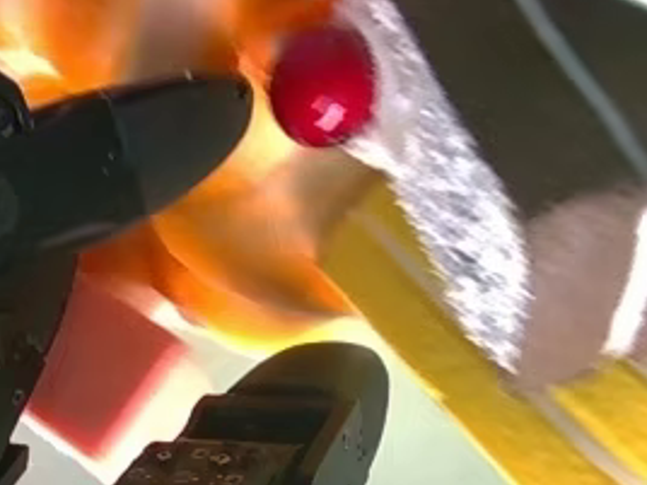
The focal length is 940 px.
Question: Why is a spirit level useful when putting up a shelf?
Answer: Its bubble shows whether the shelf is horizontal.

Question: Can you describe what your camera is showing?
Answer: Your two dark gripper fingers are near a shiny red ball, with a blurry glossy orange shape, a yellow object, a silvery strip and a reddish-pink block around them.

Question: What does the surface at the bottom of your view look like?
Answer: It is a pale, plain surface with a whitish-green tint.

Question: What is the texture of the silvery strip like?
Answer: Sparkly and rough

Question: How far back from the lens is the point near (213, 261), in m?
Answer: 0.160 metres

